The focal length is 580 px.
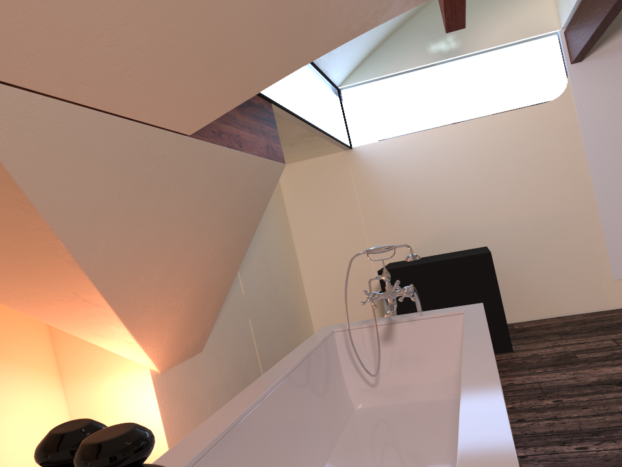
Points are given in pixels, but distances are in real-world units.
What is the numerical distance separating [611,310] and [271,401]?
14.1 ft

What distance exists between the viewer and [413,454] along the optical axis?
78.9 inches

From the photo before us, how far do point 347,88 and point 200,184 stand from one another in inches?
142

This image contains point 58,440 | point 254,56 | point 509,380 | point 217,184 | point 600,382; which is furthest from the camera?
point 509,380

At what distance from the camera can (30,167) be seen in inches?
57.7

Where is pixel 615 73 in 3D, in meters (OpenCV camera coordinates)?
(2.65, -1.39, 5.07)

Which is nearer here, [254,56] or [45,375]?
[254,56]

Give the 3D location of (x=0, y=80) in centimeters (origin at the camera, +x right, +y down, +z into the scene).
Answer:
(-68, -33, 127)

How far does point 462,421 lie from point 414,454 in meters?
0.88

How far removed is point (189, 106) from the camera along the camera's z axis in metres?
1.96

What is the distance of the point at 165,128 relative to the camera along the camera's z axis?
1.98 metres

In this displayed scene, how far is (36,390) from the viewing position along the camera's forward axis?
2.90 meters

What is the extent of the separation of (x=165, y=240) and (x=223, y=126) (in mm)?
560

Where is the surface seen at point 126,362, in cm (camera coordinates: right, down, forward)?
(-96, 67, 297)

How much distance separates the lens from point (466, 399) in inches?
53.2

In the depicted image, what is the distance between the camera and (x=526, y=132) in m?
5.26

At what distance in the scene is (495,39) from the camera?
5.34 meters

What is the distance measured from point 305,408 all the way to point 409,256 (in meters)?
0.81

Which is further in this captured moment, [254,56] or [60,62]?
[254,56]

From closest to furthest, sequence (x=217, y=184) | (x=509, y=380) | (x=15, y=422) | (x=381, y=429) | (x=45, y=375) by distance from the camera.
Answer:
(x=381, y=429) → (x=217, y=184) → (x=15, y=422) → (x=45, y=375) → (x=509, y=380)

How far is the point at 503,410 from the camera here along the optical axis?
123 cm

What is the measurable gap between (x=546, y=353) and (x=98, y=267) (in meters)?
3.30

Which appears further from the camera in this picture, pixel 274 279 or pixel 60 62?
pixel 274 279
